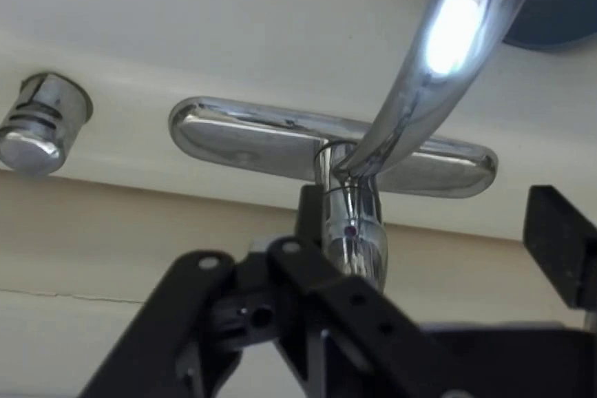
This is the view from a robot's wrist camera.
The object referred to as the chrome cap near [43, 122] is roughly 6.6 cm long.
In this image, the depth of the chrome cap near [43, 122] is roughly 30.6 cm.
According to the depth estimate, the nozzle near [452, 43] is 16.2 cm from the camera.
